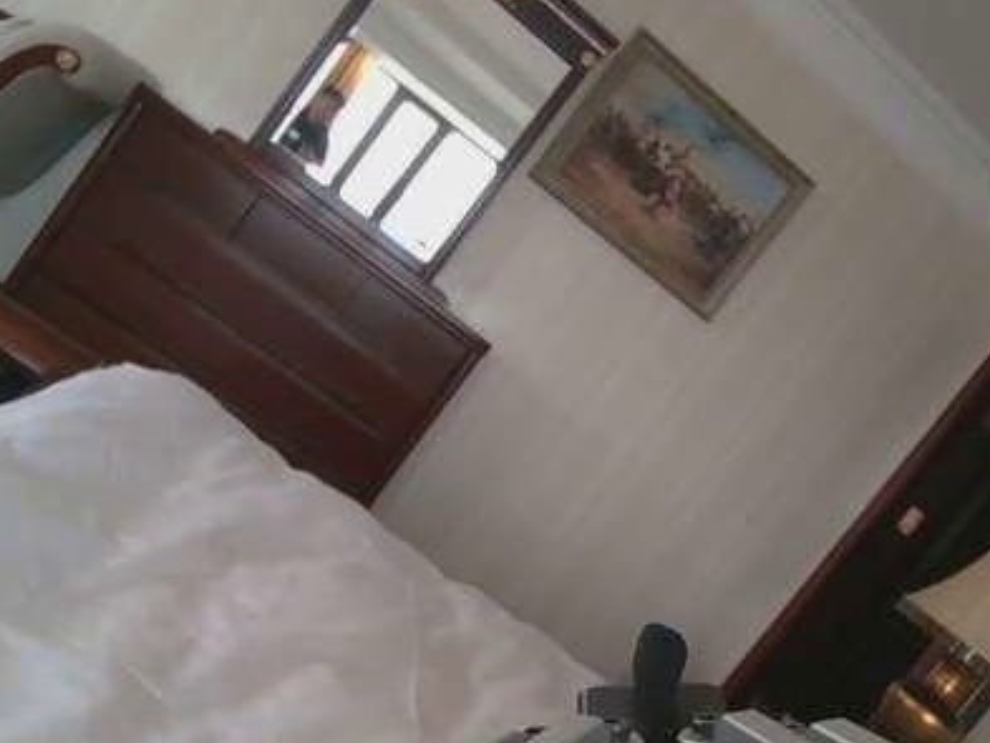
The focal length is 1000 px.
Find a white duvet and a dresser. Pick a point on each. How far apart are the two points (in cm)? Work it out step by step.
White duvet: pixel (94, 638), depth ≈ 71.3 cm
Dresser: pixel (185, 258), depth ≈ 275.7 cm
Offset in the image plane ≈ 105.5 cm
Depth offset = 275.7 - 71.3 = 204.4 cm
Distance = √(offset in the image plane² + depth offset²) = √(105.5² + 204.4²) = 230.0 cm
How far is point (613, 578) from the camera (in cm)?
369.3
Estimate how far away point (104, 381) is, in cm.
114.4
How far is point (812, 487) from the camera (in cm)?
376.0
